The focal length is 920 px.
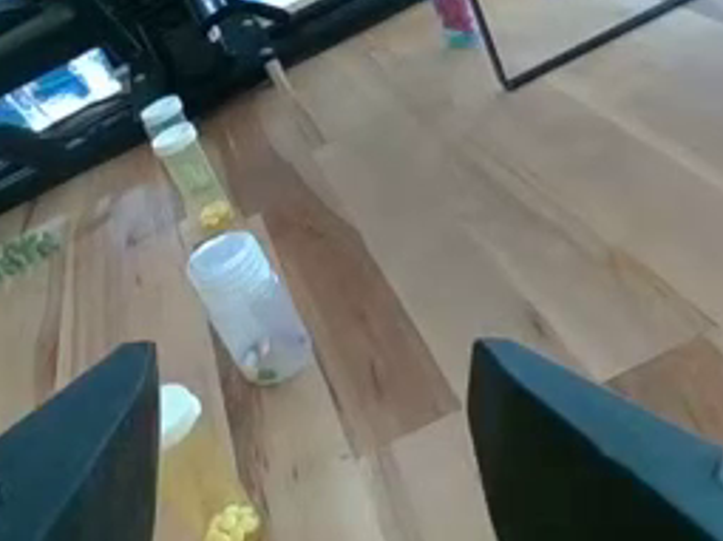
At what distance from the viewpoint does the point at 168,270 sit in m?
0.516

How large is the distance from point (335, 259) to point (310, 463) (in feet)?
0.450

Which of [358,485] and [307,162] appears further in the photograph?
[307,162]

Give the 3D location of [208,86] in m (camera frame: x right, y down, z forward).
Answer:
(-0.121, -0.145, 0.707)

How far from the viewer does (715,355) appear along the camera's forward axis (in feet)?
1.033

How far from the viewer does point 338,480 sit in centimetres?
33.1

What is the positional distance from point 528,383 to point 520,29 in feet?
1.766

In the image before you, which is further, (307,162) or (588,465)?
(307,162)

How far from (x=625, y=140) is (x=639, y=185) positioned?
4.3 cm

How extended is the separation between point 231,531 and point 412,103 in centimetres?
32.5

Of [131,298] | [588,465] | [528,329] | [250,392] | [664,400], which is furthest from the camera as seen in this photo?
[131,298]

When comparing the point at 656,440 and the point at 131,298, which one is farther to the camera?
the point at 131,298

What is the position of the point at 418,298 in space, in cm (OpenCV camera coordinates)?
(2.3, 1.2, 40.1)

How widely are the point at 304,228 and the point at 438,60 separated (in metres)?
0.181

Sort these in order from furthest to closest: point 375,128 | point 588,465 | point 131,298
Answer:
point 375,128, point 131,298, point 588,465

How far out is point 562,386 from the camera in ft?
0.309

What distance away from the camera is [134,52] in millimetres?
698

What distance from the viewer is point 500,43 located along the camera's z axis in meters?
0.590

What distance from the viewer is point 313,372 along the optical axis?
388 mm

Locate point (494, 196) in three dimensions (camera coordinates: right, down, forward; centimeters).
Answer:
(6.2, -3.6, 44.8)

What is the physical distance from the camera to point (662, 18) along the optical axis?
1.738 feet

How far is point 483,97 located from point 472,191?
103mm

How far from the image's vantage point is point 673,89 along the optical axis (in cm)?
46.5
